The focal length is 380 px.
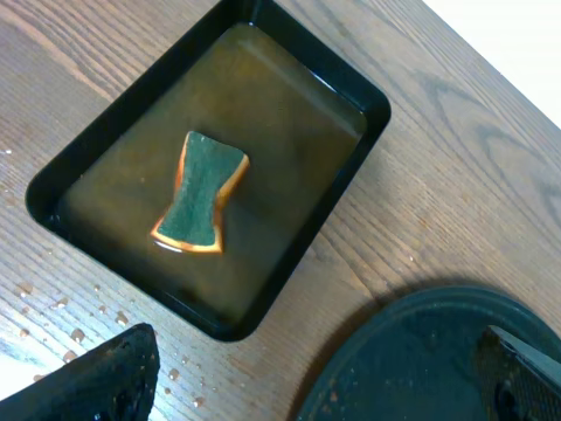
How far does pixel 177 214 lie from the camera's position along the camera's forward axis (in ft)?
0.976

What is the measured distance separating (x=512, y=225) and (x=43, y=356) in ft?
1.526

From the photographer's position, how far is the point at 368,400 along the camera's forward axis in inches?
12.98

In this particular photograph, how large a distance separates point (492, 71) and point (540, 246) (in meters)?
0.226

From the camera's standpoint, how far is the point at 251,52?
1.228 ft

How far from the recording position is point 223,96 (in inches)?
14.06

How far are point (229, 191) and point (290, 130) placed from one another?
0.089m

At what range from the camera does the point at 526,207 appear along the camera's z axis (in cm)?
42.7

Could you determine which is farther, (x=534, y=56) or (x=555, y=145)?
(x=555, y=145)

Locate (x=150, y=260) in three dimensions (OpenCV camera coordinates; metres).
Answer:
(-0.103, 0.040, 0.313)

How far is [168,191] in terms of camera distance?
32.7cm

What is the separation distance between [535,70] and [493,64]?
0.051 m

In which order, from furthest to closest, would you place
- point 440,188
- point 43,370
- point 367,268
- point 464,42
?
point 464,42
point 440,188
point 367,268
point 43,370

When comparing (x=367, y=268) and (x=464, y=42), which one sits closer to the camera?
(x=367, y=268)

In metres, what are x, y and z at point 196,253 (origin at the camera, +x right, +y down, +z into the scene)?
(-0.068, 0.035, 0.322)

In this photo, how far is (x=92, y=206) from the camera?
0.310 meters

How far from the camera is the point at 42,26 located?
1.094 ft
